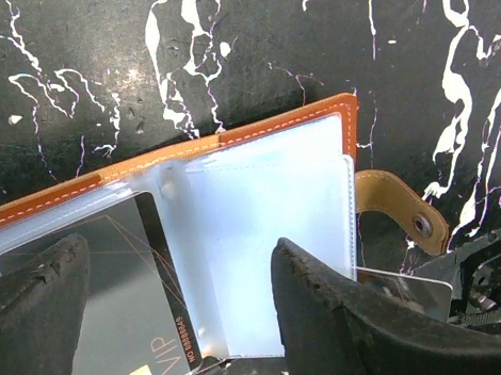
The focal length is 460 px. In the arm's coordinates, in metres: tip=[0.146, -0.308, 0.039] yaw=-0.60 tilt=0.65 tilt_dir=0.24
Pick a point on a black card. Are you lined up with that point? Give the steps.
Black card: at (113, 294)
Where the gripper would land, going straight down: (160, 229)
Error right in the image: about -0.018 m
Error up in the image: about -0.021 m
Image right, in the arm's axes = (cos(yaw), sin(yaw)) = (cos(-0.60), sin(-0.60)) = (0.825, -0.565)
Image up, in the arm's axes = (-sin(yaw), cos(yaw)) = (0.565, 0.825)
Move = error right * image right + error up * image up = -0.018 * (0.825, -0.565) + (-0.021) * (0.565, 0.825) = (-0.027, -0.007) m
Goal = tip + move = (0.146, -0.308) + (-0.027, -0.007) = (0.119, -0.315) m
Length of the move = sqrt((-0.027)^2 + (-0.007)^2) = 0.028 m
Lined up (within 0.02 m)? 0.028 >= 0.02, so no
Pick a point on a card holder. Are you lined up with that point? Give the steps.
Card holder: at (93, 186)
Where the gripper would land, going straight down: (160, 229)
Error right in the image: about -0.021 m
Error up in the image: about 0.018 m
Image right, in the arm's axes = (cos(yaw), sin(yaw)) = (cos(-0.60), sin(-0.60)) = (0.825, -0.565)
Image up, in the arm's axes = (-sin(yaw), cos(yaw)) = (0.565, 0.825)
Move = error right * image right + error up * image up = -0.021 * (0.825, -0.565) + 0.018 * (0.565, 0.825) = (-0.007, 0.027) m
Goal = tip + move = (0.146, -0.308) + (-0.007, 0.027) = (0.139, -0.281) m
Length of the move = sqrt((-0.007)^2 + 0.027^2) = 0.028 m
Lined up (within 0.02 m)? 0.028 >= 0.02, so no
